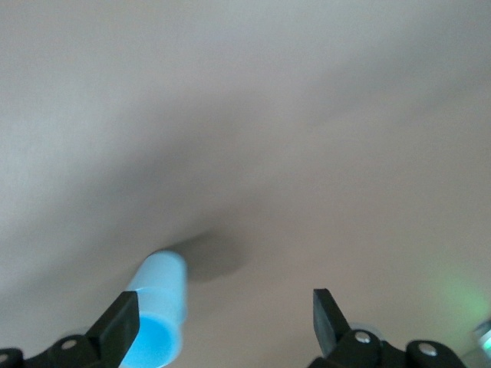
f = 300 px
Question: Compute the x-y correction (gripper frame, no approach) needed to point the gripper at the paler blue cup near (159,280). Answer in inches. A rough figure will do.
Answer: Move the gripper 3 in left and 3 in down.

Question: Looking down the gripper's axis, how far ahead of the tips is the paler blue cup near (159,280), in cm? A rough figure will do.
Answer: Approximately 17 cm.

